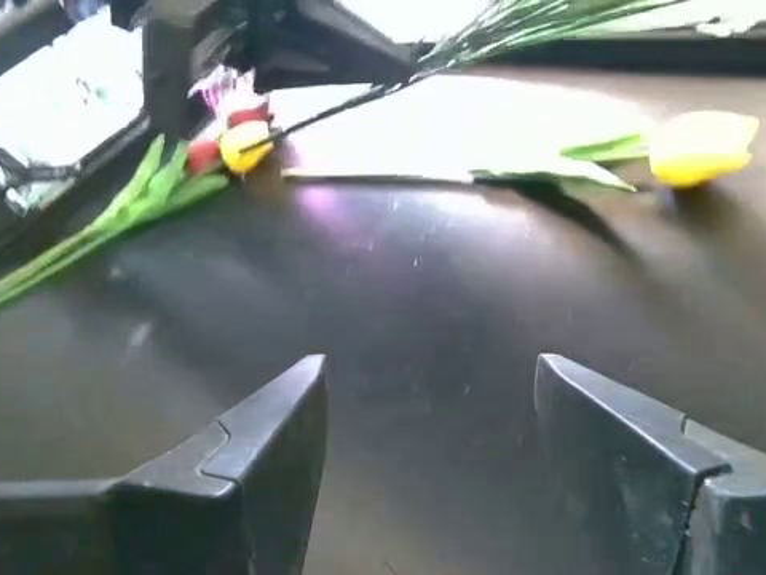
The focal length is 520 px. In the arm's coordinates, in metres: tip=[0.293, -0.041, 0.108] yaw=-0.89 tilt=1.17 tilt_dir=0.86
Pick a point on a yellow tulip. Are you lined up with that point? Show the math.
Yellow tulip: pixel (698, 146)
Where the gripper would land if lowered vertically: (551, 551)
Offset right in the picture: about 0.109 m
Offset up in the picture: about 0.160 m
Picture right, in the arm's axes = (cos(yaw), sin(yaw)) = (cos(-0.89), sin(-0.89)) = (0.629, -0.777)
Picture up, in the arm's axes = (-sin(yaw), cos(yaw)) = (0.777, 0.629)
Move = offset right * picture right + offset up * picture up = 0.109 * (0.629, -0.777) + 0.160 * (0.777, 0.629) = (0.193, 0.016) m
Target = tip + move = (0.293, -0.041) + (0.193, 0.016) = (0.486, -0.025) m
Length of the move = sqrt(0.193^2 + 0.016^2) = 0.194 m
Lined up (within 0.02 m)? 0.194 >= 0.02, so no
